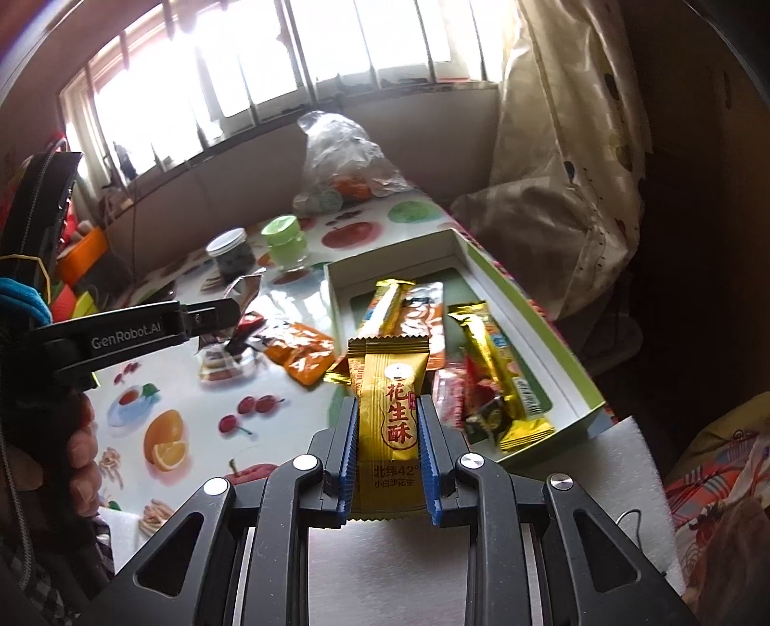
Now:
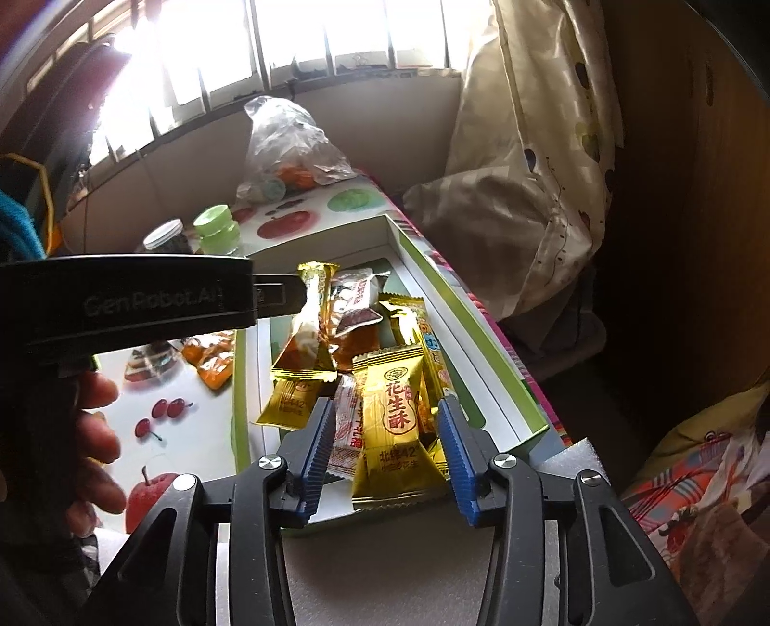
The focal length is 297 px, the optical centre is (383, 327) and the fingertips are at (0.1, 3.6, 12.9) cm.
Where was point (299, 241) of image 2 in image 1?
[371, 252]
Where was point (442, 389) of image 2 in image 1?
[512, 378]
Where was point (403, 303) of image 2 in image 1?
[470, 310]
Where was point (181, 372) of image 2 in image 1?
[267, 371]
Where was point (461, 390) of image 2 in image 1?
[530, 378]
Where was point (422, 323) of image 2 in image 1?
[488, 326]
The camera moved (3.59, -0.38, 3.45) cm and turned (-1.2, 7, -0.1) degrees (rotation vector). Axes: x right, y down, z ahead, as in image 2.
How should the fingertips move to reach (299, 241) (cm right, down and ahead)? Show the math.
In image 1: (371, 252)
Lens distortion: too large to triangulate
Depth ≈ 26.9 cm
Right of the camera ≈ -8.2 cm
Down from the camera ≈ -8.4 cm
Offset = (right, down, depth) - fingertips = (-8.2, -8.4, 26.9) - (0.1, 3.6, 12.9) = (-8.3, -12.0, 14.0) cm
Between the fingers? no
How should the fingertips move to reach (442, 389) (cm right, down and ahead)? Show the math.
In image 1: (512, 378)
Lens distortion: too large to triangulate
Depth ≈ 15.0 cm
Right of the camera = (x - centre x) · depth / focal length = (442 - 383) · 15.0 / 297 = 3.0 cm
Down from the camera = (y - centre y) · depth / focal length = (389 - 327) · 15.0 / 297 = 3.1 cm
Offset = (right, down, depth) - fingertips = (3.0, 3.1, 15.0) - (0.1, 3.6, 12.9) = (2.9, -0.5, 2.1) cm
Between the fingers? no
